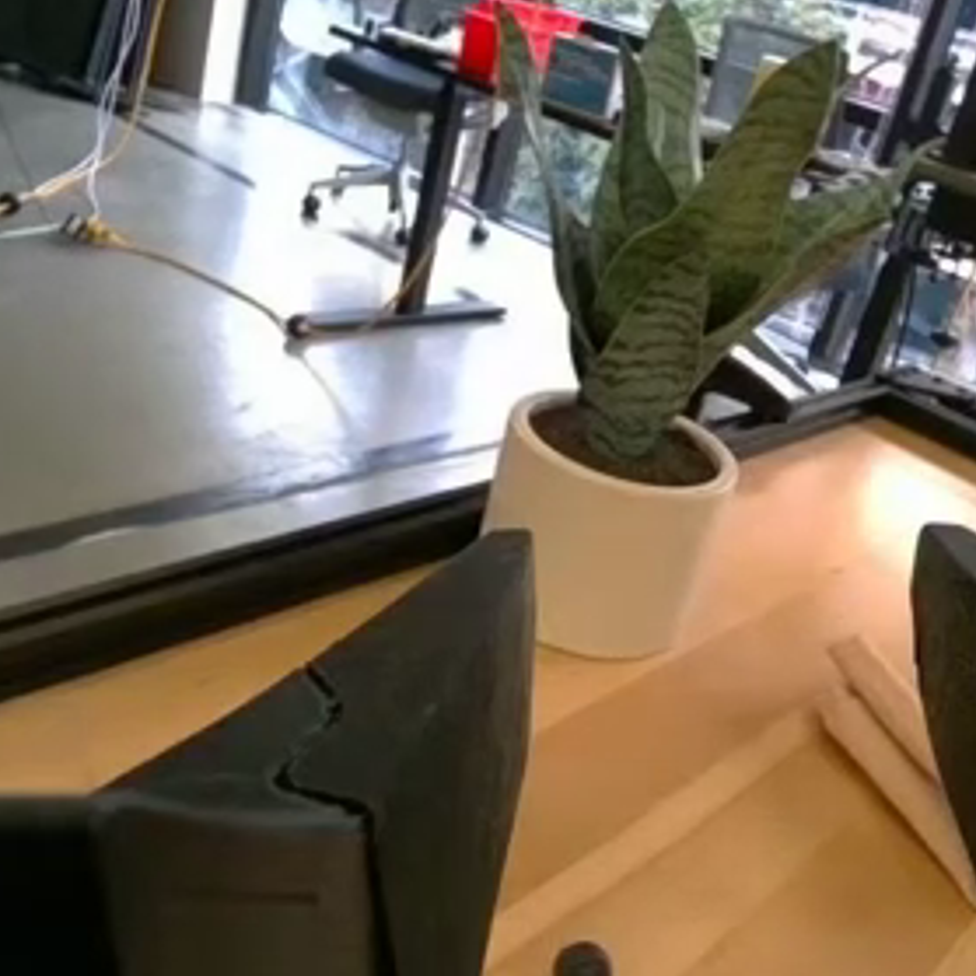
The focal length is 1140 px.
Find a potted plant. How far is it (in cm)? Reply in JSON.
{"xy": [697, 246], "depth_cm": 40.7}
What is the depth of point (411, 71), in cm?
278.6
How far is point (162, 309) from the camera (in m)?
2.88
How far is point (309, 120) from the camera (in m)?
4.87
